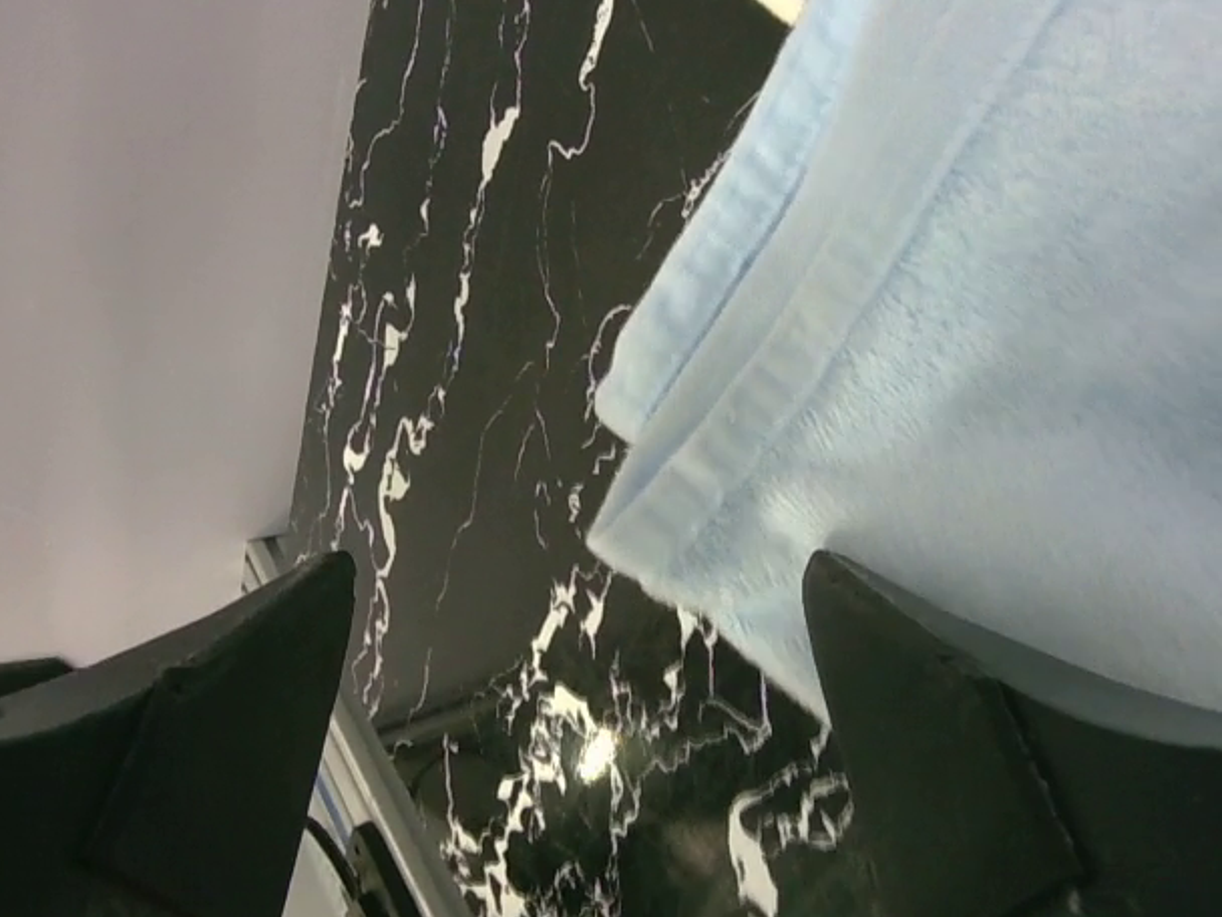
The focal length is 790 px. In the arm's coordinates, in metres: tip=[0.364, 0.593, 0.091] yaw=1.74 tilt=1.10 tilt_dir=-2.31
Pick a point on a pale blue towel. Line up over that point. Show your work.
Pale blue towel: at (921, 352)
Where the gripper would land: (698, 546)
Offset right in the picture ≈ 0.041 m
Offset up in the picture ≈ 0.040 m
Picture right, in the arm's axes = (cos(yaw), sin(yaw)) = (cos(1.74), sin(1.74)) = (-0.168, 0.986)
Picture up, in the arm's axes = (-sin(yaw), cos(yaw)) = (-0.986, -0.168)
Move = offset right * picture right + offset up * picture up = 0.041 * (-0.168, 0.986) + 0.040 * (-0.986, -0.168) = (-0.046, 0.034) m
Goal = tip + move = (0.364, 0.593) + (-0.046, 0.034) = (0.318, 0.627) m
Length of the move = sqrt((-0.046)^2 + 0.034^2) = 0.057 m
Lined up before moving (within 0.02 m)? 0.057 >= 0.02, so no
